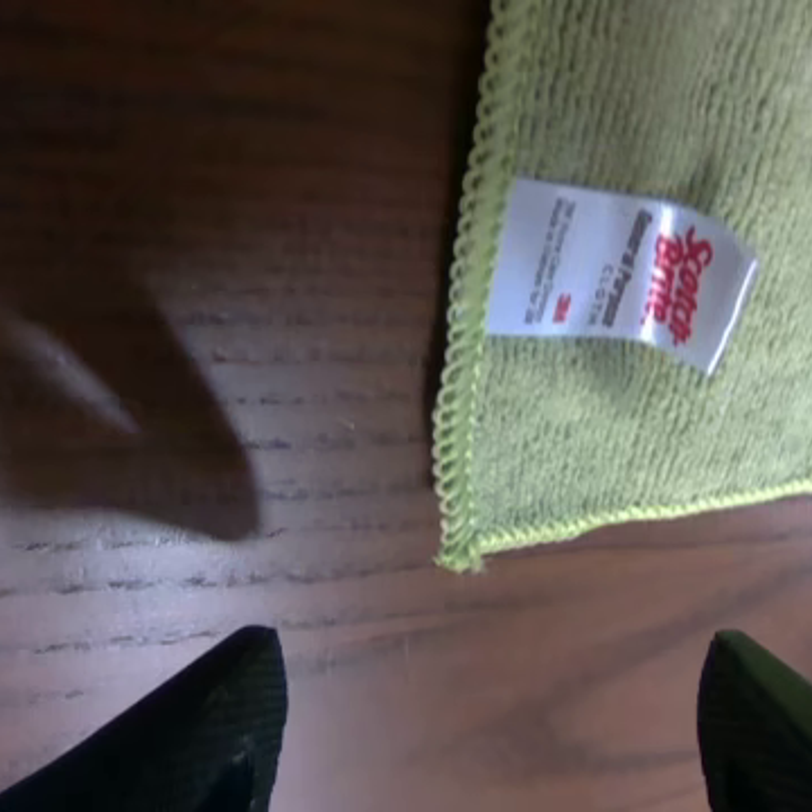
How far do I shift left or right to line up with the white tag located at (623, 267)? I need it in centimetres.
2.0cm to the right.
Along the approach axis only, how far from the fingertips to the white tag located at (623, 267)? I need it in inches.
Roughly 1.2in.
